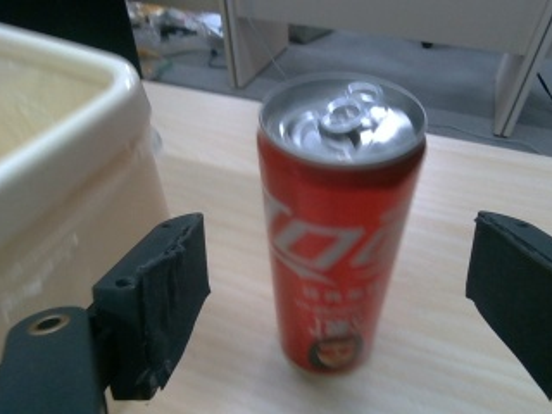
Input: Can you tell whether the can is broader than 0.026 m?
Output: yes
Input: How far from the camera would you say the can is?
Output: 0.121 m
